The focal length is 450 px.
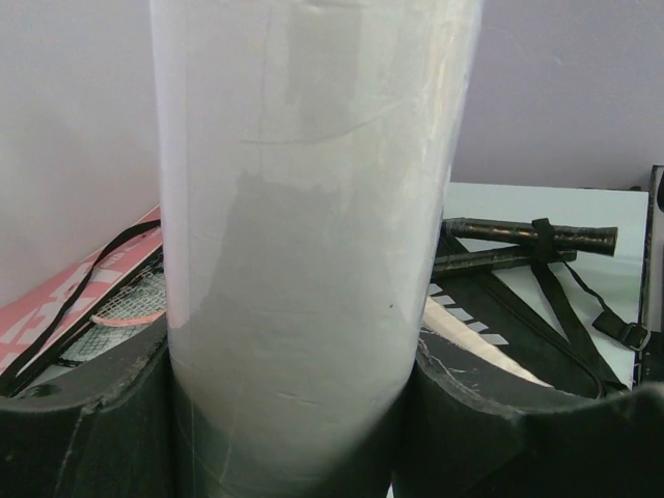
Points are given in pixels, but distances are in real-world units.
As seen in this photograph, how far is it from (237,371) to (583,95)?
749 millimetres

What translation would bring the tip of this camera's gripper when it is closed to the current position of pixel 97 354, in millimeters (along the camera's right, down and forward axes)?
(-260, 105, 350)

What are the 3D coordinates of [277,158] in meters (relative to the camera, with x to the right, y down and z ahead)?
(-0.008, -0.014, 0.067)

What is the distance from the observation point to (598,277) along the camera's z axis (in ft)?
1.587

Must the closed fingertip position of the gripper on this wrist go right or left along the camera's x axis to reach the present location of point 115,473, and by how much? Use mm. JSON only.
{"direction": "left", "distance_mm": 19}

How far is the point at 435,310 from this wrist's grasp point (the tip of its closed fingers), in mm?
314

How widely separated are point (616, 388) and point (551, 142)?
0.479 meters

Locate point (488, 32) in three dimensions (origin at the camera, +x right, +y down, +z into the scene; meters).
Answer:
(0.235, -0.327, 0.690)

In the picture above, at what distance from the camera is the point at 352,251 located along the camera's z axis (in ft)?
0.243

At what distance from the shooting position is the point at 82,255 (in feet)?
2.326

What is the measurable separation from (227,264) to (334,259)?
1.8 cm

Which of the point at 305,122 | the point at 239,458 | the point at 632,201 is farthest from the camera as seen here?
the point at 632,201

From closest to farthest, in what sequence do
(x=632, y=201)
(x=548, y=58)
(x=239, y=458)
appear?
1. (x=239, y=458)
2. (x=632, y=201)
3. (x=548, y=58)

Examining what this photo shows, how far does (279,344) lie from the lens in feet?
0.258

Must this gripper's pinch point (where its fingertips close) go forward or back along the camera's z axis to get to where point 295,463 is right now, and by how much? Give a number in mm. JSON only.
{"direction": "back", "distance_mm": 59}

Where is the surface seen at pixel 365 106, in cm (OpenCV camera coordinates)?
(0.5, -2.1, 6.5)

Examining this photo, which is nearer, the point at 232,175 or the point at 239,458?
the point at 232,175

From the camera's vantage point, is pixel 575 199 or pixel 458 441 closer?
pixel 458 441

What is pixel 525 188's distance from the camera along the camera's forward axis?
693 mm

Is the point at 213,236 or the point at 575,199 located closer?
the point at 213,236

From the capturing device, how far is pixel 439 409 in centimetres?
8.0

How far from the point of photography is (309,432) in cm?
8.7

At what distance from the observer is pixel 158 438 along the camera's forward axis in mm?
86

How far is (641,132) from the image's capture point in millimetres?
669

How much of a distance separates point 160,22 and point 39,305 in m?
0.654

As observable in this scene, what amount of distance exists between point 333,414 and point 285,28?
0.068 meters
